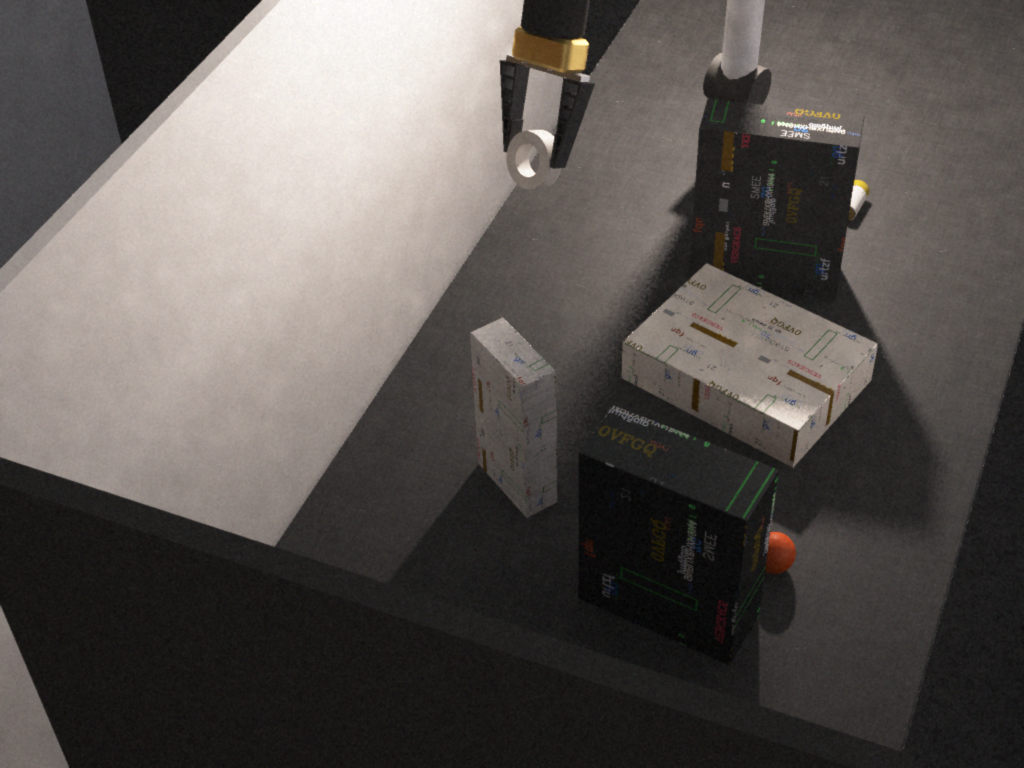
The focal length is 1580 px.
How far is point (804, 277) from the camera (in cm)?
176.7
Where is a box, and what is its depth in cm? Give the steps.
Position in the image: (673, 532)
Edges: (578, 499), (764, 571)
Span in the image = √((764 - 578)² + (571 - 499)²) = 199 px
True span ≈ 17.8 cm
Depth = focal length × true span / span in the image = 1580 × 17.8 / 199 = 141.3 cm
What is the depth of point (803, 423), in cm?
157.0
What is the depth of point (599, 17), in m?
3.40
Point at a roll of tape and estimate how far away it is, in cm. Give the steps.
Position in the image: (521, 159)
Edges: (526, 131), (538, 187)
Span in the image = √((538 - 526)² + (187 - 131)²) = 57 px
True span ≈ 5.5 cm
Depth = focal length × true span / span in the image = 1580 × 5.5 / 57 = 152.5 cm
